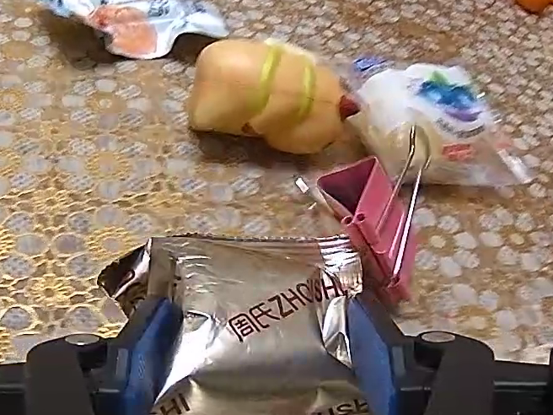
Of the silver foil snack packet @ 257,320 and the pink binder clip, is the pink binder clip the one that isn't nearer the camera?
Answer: yes
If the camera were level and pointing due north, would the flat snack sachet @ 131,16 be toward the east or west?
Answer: west
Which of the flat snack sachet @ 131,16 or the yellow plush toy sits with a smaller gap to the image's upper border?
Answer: the flat snack sachet
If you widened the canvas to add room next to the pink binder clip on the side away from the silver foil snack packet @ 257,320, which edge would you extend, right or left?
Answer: right
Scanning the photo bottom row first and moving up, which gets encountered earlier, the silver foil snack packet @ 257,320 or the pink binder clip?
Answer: the silver foil snack packet
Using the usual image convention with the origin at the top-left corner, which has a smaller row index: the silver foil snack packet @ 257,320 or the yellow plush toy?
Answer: the yellow plush toy
